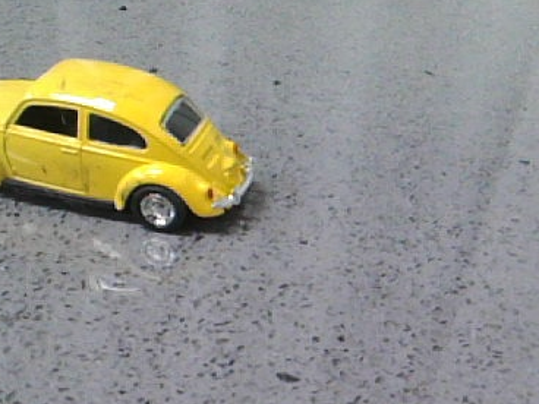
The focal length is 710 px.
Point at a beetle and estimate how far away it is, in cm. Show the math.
Position in the image: (87, 141)
Edge pixels: (76, 197), (104, 62)
Size in the image = √((104 − 76)² + (197 − 62)²) = 138 px
True size ≈ 4.7 cm
Distance = focal length × true size ÷ size in the image = 710 × 4.7 ÷ 138 = 24.2 cm
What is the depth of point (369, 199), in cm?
27.8
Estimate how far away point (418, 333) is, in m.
0.22
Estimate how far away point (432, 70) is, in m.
0.40
